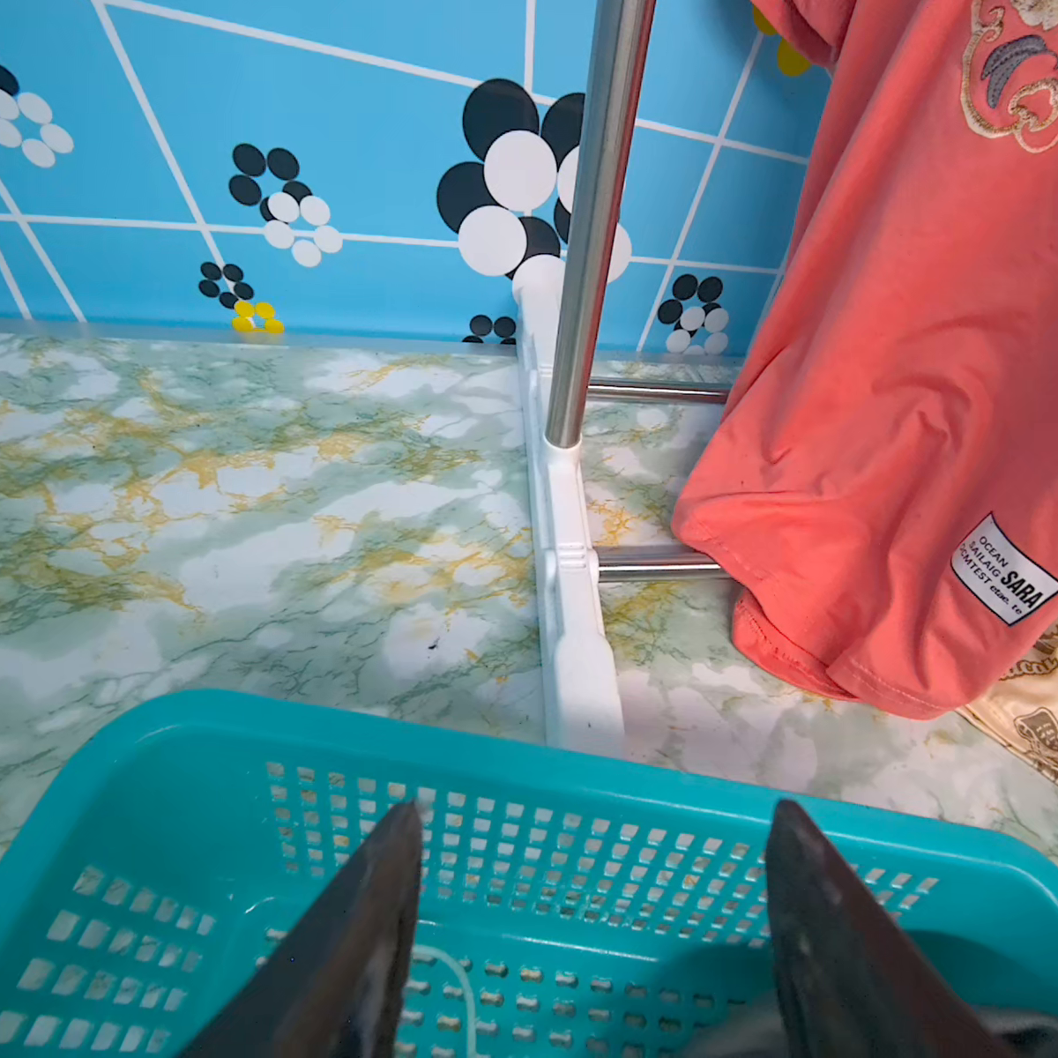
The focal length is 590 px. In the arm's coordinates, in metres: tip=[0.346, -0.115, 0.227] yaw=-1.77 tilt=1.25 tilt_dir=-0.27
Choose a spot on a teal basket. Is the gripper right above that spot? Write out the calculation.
Teal basket: pixel (146, 742)
Where the gripper would land: (481, 1000)
Gap right in the picture ≈ -0.120 m
Gap up in the picture ≈ 0.049 m
Picture right, in the arm's axes = (cos(yaw), sin(yaw)) = (cos(-1.77), sin(-1.77)) = (-0.198, -0.980)
Picture up, in the arm's axes = (-sin(yaw), cos(yaw)) = (0.980, -0.198)
Move = gap right * picture right + gap up * picture up = -0.120 * (-0.198, -0.980) + 0.049 * (0.980, -0.198) = (0.072, 0.108) m
Goal = tip + move = (0.346, -0.115) + (0.072, 0.108) = (0.418, -0.007) m
Distance to move = sqrt(0.072^2 + 0.108^2) = 0.130 m
Lined up (within 0.02 m)? 0.130 >= 0.02, so no
